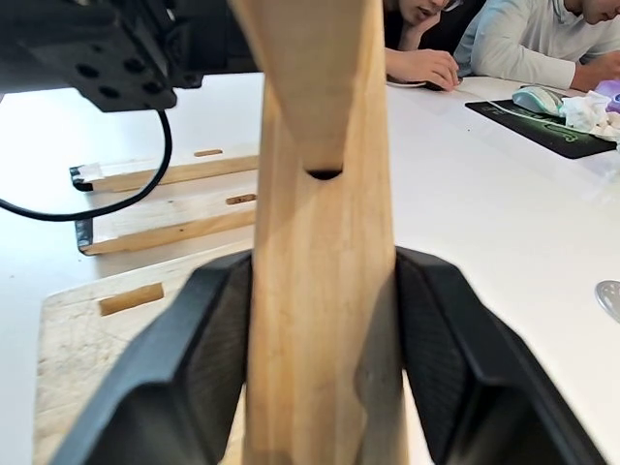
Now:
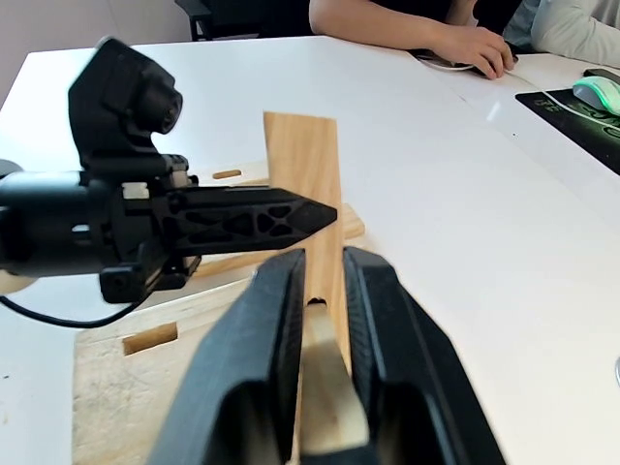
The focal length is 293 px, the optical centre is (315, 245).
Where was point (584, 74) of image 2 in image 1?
[520, 87]
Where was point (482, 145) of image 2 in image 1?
[443, 139]
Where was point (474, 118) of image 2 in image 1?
[432, 120]
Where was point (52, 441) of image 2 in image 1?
[11, 418]
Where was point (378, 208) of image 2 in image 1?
hidden
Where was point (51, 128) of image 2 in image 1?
[20, 133]
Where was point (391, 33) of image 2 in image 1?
hidden
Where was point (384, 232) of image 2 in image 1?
hidden
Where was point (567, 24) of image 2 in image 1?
[500, 53]
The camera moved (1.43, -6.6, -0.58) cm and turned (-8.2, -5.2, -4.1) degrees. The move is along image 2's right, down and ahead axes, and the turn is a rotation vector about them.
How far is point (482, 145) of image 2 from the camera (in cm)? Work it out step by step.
Match in image 1: (443, 139)
Lens distortion: small
Corrected for the turn = (443, 139) rotated by (8.2, 5.2, 4.1) degrees = (496, 94)
Parallax in y = 94 - 145 = -51 px
Pixels from centre = 94 - 245 = -151 px
Depth = (focal length * move down - pixels from centre * move ahead) / parallax = (293 * (-6.6) - (-151) * (-0.58)) / (-51) = (-1933.8 - 87.58) / (-51) = -2021.38 / (-51) = 39.6 cm
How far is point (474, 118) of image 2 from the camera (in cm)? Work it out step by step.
Match in image 1: (432, 120)
Lens distortion: small
Corrected for the turn = (432, 120) rotated by (8.2, 5.2, 4.1) degrees = (486, 71)
Parallax in y = 71 - 118 = -47 px
Pixels from centre = 71 - 245 = -174 px
Depth = (focal length * move down - pixels from centre * move ahead) / parallax = (293 * (-6.6) - (-174) * (-0.58)) / (-47) = (-1933.8 - 100.92) / (-47) = -2034.72 / (-47) = 43.3 cm
